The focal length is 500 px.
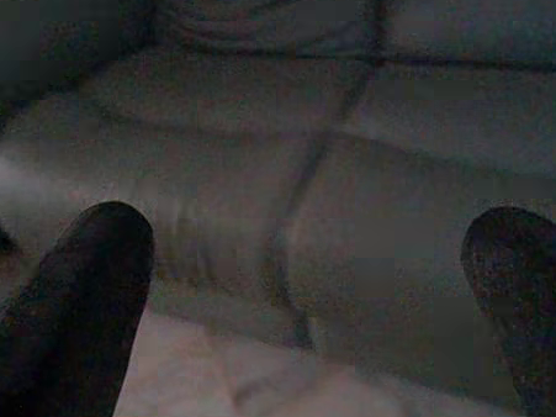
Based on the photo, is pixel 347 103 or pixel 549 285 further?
pixel 347 103

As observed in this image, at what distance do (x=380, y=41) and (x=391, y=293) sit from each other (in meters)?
0.578

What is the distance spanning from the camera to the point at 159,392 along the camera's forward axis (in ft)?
3.192

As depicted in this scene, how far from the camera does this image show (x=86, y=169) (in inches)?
30.48

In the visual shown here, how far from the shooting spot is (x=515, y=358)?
3.38 inches

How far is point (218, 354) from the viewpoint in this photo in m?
1.014

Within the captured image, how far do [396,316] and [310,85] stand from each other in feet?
1.498

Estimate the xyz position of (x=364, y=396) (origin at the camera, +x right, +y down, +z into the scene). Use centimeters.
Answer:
(15.7, 34.2, 91.9)

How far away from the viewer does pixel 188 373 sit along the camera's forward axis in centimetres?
99.5

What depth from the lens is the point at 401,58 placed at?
983 millimetres

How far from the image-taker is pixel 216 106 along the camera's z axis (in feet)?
2.876

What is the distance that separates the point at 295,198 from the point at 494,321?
57.7 cm

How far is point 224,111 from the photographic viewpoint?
865 mm

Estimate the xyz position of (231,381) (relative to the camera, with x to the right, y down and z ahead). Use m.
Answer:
(-0.090, 0.332, 0.970)

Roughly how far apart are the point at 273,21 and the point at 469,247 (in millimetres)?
980

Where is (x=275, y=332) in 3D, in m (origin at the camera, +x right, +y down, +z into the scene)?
(-0.004, 0.219, 0.895)

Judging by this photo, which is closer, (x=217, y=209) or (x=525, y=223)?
(x=525, y=223)

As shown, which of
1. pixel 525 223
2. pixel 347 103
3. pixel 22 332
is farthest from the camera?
pixel 347 103

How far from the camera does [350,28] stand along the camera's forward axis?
3.246 ft

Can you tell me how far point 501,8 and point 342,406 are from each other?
0.772m

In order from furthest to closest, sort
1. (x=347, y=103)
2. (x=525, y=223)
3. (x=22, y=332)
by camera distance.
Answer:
(x=347, y=103)
(x=525, y=223)
(x=22, y=332)

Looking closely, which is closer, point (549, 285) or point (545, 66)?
point (549, 285)

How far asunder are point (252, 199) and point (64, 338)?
614 mm
